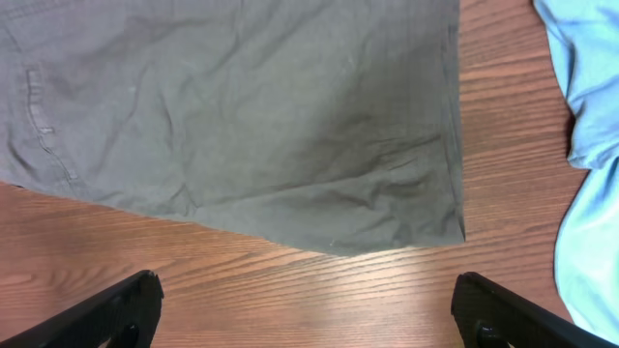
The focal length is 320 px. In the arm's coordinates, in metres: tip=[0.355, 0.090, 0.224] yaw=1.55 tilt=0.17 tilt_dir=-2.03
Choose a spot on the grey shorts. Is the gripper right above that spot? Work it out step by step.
Grey shorts: at (250, 117)
Spot straight below the gripper: (344, 127)
Error right in the image ≈ -0.098 m
Error up in the image ≈ 0.006 m
Image right, in the arm's axes = (cos(yaw), sin(yaw)) = (cos(1.55), sin(1.55)) = (0.021, 1.000)
Image up, in the arm's axes = (-sin(yaw), cos(yaw)) = (-1.000, 0.021)
Move = error right × image right + error up × image up = -0.098 × (0.021, 1.000) + 0.006 × (-1.000, 0.021) = (-0.008, -0.098) m
Goal = tip + move = (0.355, 0.090) + (-0.008, -0.098) = (0.347, -0.008) m
Length of the move = √((-0.008)² + (-0.098)²) = 0.098 m
Lined up (within 0.02 m)? 0.098 ≥ 0.02, so no
